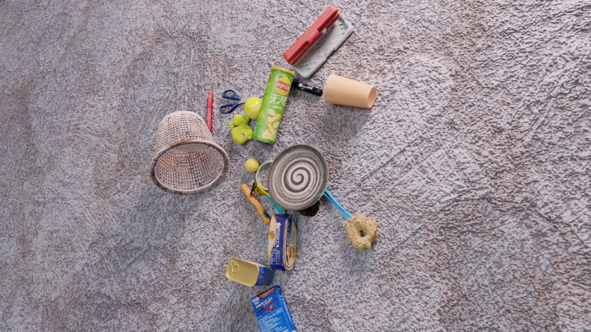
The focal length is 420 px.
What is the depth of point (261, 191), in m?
1.16
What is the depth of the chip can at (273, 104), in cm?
121.2
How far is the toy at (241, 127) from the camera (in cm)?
129.4
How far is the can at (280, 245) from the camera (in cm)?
110.1
